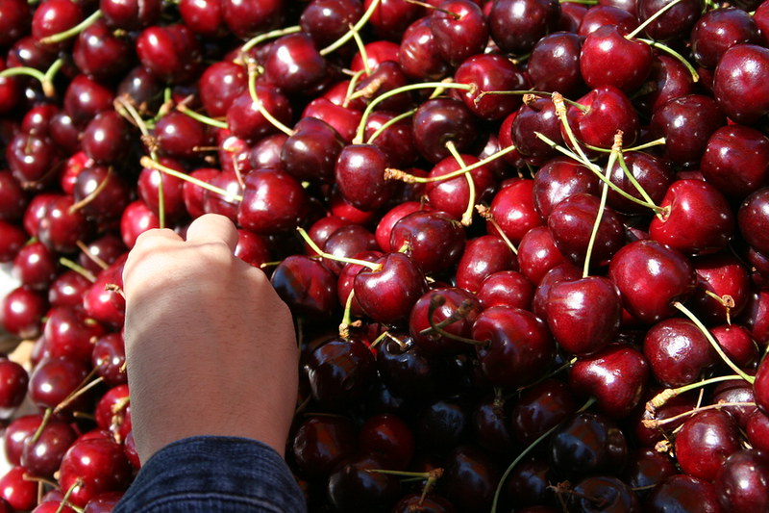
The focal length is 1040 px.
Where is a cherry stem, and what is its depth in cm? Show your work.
Location: (602, 201)
Opposite edges: (582, 276), (621, 130)
Apparent span = sqrt((621 - 582)^2 + (276 - 130)^2) = 151 px
Real span: about 4.6 cm
Depth = focal length * real span / apparent span = 1040 * 4.6 / 151 = 31.7 cm
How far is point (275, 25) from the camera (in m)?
0.425
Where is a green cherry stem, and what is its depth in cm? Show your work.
Location: (335, 257)
Opposite edges: (296, 230), (381, 269)
Apparent span = sqrt((381 - 296)^2 + (269 - 230)^2) = 94 px
Real span: about 3.3 cm
Depth = focal length * real span / apparent span = 1040 * 3.3 / 94 = 36.5 cm
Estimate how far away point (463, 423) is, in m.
0.325
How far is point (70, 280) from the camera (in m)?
0.461
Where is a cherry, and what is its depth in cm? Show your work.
Location: (651, 279)
Opposite edges: (614, 255), (684, 299)
Apparent span = sqrt((684 - 614)^2 + (299 - 255)^2) = 83 px
Real span: about 2.4 cm
Depth = focal length * real span / apparent span = 1040 * 2.4 / 83 = 30.1 cm
